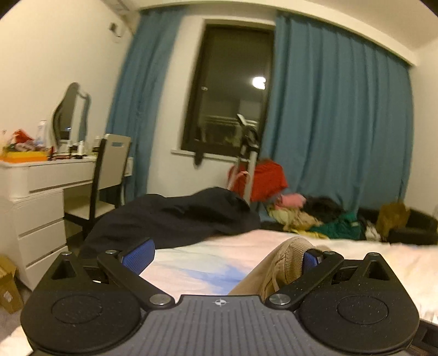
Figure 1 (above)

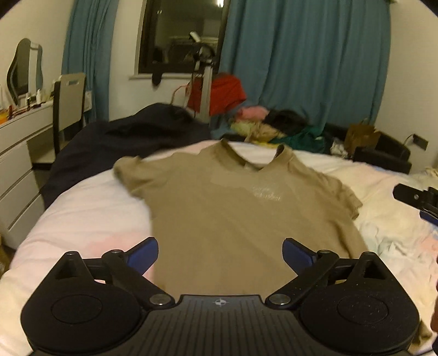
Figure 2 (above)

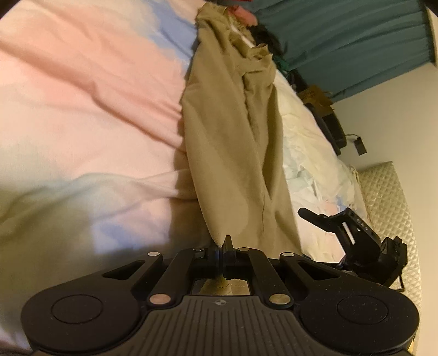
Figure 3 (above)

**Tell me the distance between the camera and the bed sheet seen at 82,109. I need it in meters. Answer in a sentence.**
The distance between the lens and the bed sheet seen at 82,109 is 0.12 m.

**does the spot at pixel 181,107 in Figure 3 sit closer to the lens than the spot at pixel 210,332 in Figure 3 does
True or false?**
false

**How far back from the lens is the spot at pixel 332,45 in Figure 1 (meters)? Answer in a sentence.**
In camera coordinates, the spot at pixel 332,45 in Figure 1 has a depth of 1.34 m.

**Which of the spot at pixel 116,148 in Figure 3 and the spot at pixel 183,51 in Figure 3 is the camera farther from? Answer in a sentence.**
Looking at the spot at pixel 116,148 in Figure 3 and the spot at pixel 183,51 in Figure 3, the one further back is the spot at pixel 183,51 in Figure 3.

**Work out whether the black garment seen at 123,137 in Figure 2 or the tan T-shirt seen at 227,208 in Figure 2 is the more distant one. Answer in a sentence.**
Of the black garment seen at 123,137 in Figure 2 and the tan T-shirt seen at 227,208 in Figure 2, the one with the larger depth is the black garment.

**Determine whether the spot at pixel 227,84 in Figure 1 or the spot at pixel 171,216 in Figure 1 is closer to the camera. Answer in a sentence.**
Between the spot at pixel 171,216 in Figure 1 and the spot at pixel 227,84 in Figure 1, the nearer to the camera turns out to be the spot at pixel 171,216 in Figure 1.

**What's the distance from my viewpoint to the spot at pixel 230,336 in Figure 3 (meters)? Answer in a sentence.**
In camera coordinates, the spot at pixel 230,336 in Figure 3 has a depth of 0.05 m.

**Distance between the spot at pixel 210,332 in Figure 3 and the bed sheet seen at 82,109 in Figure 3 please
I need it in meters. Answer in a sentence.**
From the spot at pixel 210,332 in Figure 3 to the bed sheet seen at 82,109 in Figure 3 it is 0.16 m.

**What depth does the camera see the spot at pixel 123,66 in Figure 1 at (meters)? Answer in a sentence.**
The spot at pixel 123,66 in Figure 1 appears at a camera distance of 1.55 m.

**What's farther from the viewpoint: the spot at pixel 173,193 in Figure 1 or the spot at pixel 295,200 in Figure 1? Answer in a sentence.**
Measured from the camera, the farther of the spot at pixel 173,193 in Figure 1 and the spot at pixel 295,200 in Figure 1 is the spot at pixel 173,193 in Figure 1.

